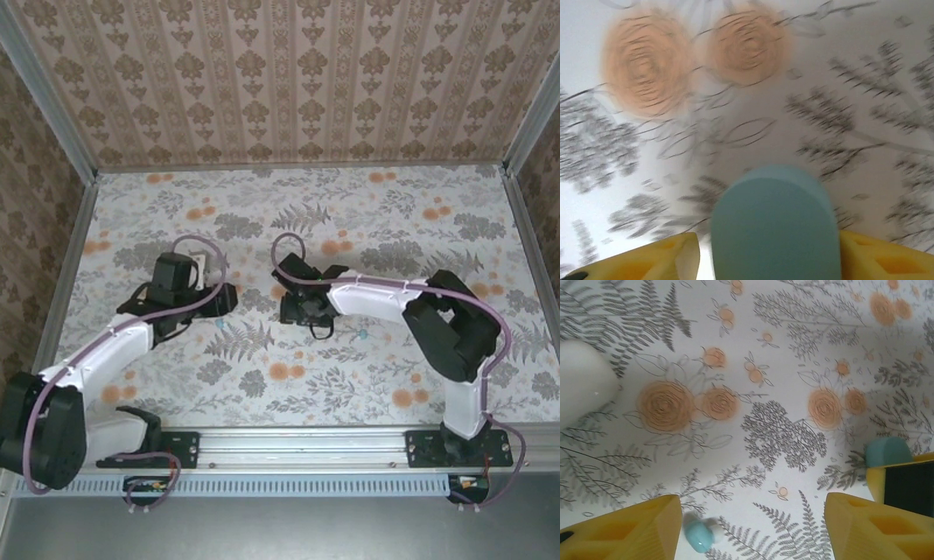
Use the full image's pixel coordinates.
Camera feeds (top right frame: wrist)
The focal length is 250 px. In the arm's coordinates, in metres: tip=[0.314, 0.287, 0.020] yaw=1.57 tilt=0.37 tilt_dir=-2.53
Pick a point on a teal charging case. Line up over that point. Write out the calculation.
Teal charging case: pixel (776, 241)
Spot straight below the gripper: (764, 242)
Error right in the picture: about 0.007 m
Error up in the picture: about 0.011 m
Picture right, in the arm's axes = (cos(yaw), sin(yaw)) = (cos(1.57), sin(1.57)) = (0.001, 1.000)
Picture up, in the arm's axes = (-sin(yaw), cos(yaw)) = (-1.000, 0.001)
Move = error right * picture right + error up * picture up = 0.007 * (0.001, 1.000) + 0.011 * (-1.000, 0.001) = (-0.011, 0.007) m
Target = tip + move = (0.314, 0.287) + (-0.011, 0.007) = (0.303, 0.294) m
Distance to move = sqrt((-0.011)^2 + 0.007^2) = 0.013 m
Lined up before moving (within 0.02 m)? 0.013 < 0.02, so yes
